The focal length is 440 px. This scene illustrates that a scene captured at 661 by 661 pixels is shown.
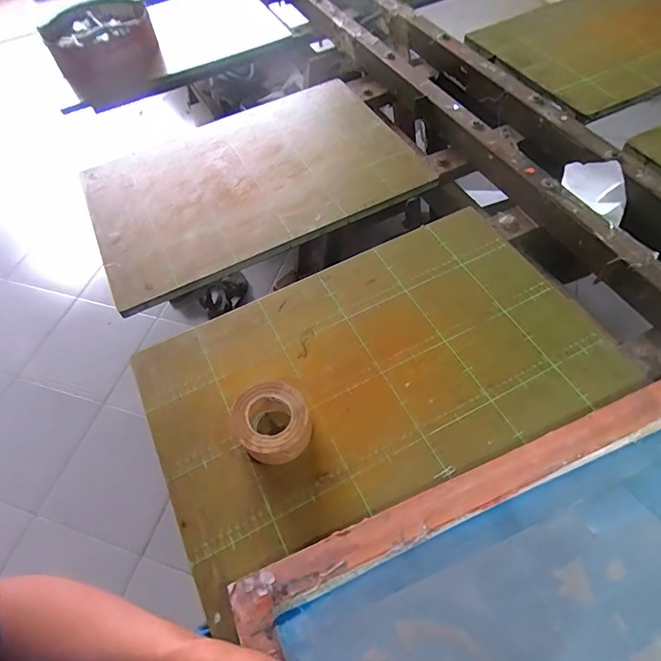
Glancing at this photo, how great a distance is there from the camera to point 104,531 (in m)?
1.453

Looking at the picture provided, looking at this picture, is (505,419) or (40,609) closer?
(40,609)

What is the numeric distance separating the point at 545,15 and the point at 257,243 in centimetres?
97.0

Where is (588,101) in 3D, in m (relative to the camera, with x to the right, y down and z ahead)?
(0.519, -0.461, 0.879)

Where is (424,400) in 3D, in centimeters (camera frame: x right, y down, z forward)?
(12.2, 9.1, 56.6)

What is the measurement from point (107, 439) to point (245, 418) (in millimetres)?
1329

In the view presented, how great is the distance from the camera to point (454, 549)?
1.431ft

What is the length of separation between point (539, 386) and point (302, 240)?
16.81 inches

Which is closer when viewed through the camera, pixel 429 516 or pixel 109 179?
pixel 429 516

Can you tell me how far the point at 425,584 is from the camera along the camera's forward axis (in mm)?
426

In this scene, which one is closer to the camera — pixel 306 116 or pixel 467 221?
pixel 467 221

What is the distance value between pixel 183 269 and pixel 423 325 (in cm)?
39.7

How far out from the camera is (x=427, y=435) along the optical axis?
540 millimetres

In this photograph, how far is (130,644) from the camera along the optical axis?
29.7 cm

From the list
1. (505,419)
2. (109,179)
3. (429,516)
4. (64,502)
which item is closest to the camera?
(429,516)

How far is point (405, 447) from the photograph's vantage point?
536 millimetres

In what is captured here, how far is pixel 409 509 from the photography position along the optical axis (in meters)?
0.462

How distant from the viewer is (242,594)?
1.448ft

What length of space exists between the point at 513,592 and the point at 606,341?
14.05 inches

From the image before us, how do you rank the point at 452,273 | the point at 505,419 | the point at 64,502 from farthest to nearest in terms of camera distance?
the point at 64,502
the point at 452,273
the point at 505,419

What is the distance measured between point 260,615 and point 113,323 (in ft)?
5.524

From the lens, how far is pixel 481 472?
0.475 metres

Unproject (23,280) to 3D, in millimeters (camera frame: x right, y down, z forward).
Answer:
(-1458, -240, 2078)
